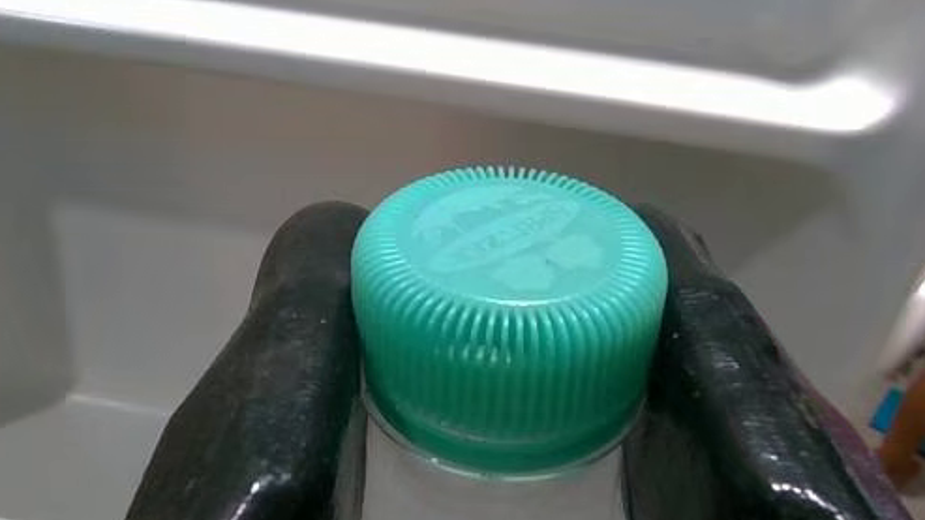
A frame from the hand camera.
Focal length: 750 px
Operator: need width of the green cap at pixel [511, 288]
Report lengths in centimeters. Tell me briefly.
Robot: Measured across, the green cap at pixel [511, 288] comes to 2.8cm.
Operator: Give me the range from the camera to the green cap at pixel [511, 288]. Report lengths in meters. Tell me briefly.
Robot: Looking through the camera, the green cap at pixel [511, 288] is about 0.067m away.
